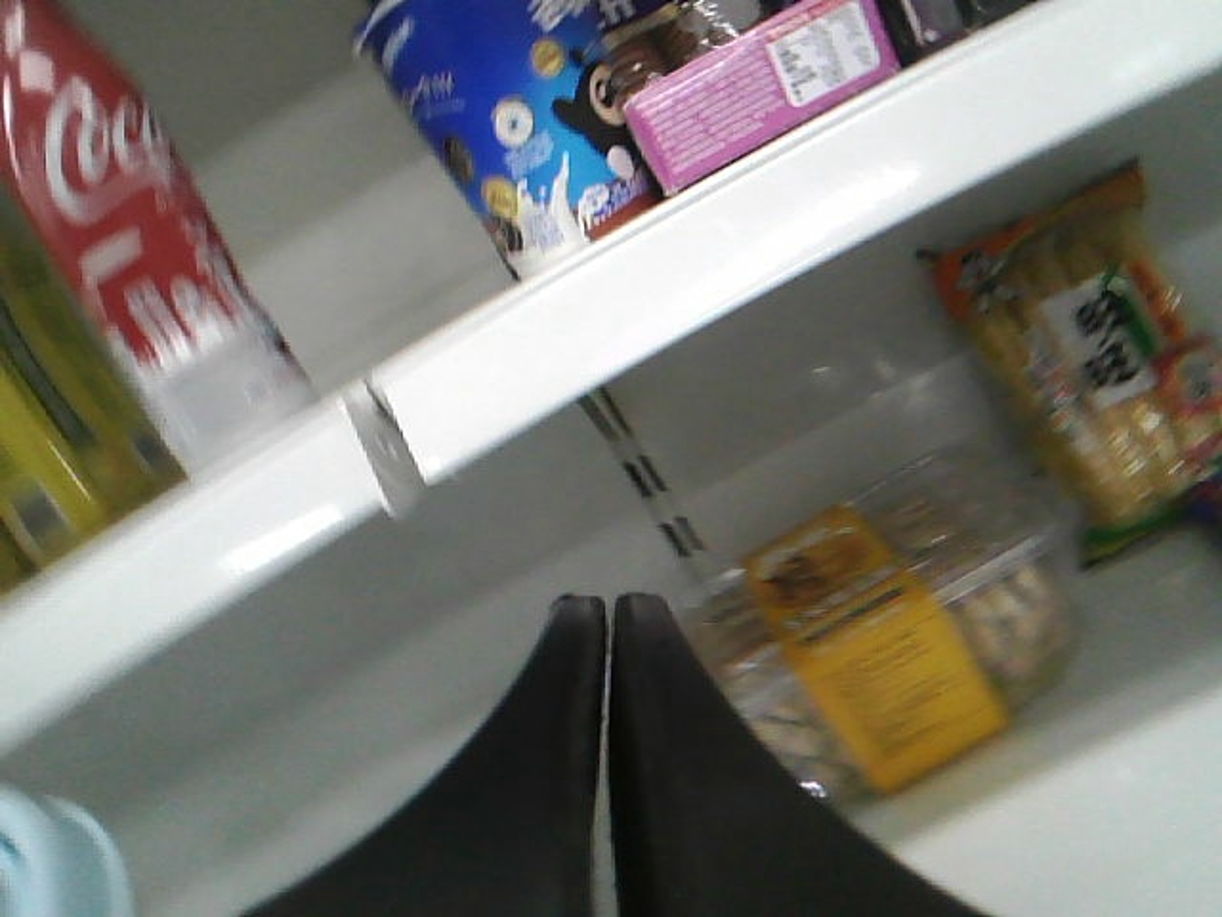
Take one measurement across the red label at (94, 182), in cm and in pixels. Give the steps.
Real size ≈ 4.8 cm
Edge pixels: (33, 219), (167, 141)
Size in the image = √((167 − 33)² + (219 − 141)²) = 155 px
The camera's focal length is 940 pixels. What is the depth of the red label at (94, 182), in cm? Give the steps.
Distance from the camera = focal length × real size ÷ size in the image = 940 × 4.8 ÷ 155 = 29.1 cm
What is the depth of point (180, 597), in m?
0.28
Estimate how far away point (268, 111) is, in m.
0.59
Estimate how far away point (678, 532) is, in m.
0.65
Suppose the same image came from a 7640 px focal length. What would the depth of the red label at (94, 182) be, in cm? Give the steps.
Distance from the camera = focal length × real size ÷ size in the image = 7640 × 4.8 ÷ 155 = 236.6 cm
